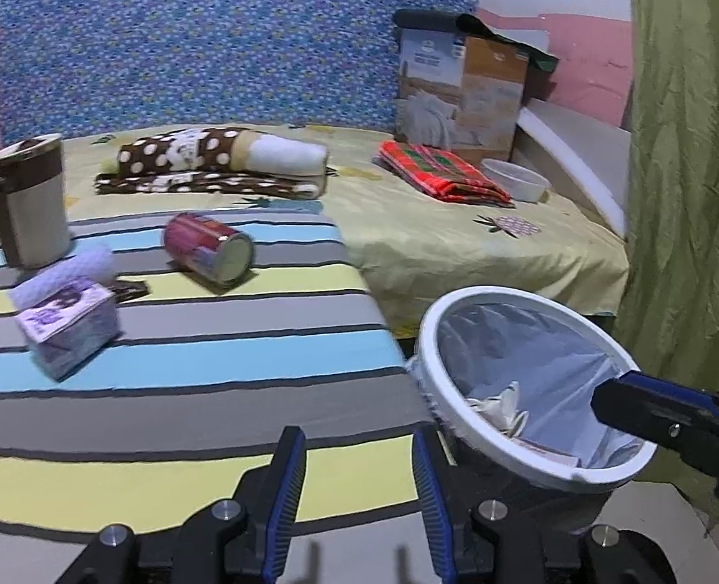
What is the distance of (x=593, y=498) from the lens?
0.725 feet

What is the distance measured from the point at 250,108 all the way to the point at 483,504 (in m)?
1.505

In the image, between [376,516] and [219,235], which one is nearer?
[376,516]

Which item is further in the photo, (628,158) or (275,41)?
(275,41)

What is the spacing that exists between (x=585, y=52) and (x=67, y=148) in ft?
5.944

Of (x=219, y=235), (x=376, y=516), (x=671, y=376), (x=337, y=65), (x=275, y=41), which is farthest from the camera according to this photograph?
(x=337, y=65)

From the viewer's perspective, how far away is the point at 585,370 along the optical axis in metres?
0.364

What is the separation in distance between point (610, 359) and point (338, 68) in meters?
1.405

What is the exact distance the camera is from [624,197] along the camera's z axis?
0.905 metres

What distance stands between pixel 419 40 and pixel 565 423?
1336 mm

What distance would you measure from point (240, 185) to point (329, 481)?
681 mm

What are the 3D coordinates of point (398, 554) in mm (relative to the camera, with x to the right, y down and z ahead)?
(20, 129, 158)

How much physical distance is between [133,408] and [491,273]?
25.92 inches

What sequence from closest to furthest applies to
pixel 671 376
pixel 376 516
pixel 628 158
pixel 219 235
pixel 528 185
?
1. pixel 376 516
2. pixel 219 235
3. pixel 671 376
4. pixel 628 158
5. pixel 528 185

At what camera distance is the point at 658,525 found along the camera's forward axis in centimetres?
64.0

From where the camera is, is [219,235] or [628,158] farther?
[628,158]

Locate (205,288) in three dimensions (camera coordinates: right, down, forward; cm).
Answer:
(-13.7, -0.5, 32.6)

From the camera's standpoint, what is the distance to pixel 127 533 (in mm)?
59

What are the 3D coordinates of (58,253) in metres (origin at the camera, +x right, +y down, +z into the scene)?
(-0.335, -0.055, 0.333)

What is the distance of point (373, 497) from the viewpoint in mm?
185

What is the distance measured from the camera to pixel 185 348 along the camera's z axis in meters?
0.259

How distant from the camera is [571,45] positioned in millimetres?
1047

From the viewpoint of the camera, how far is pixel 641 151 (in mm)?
767
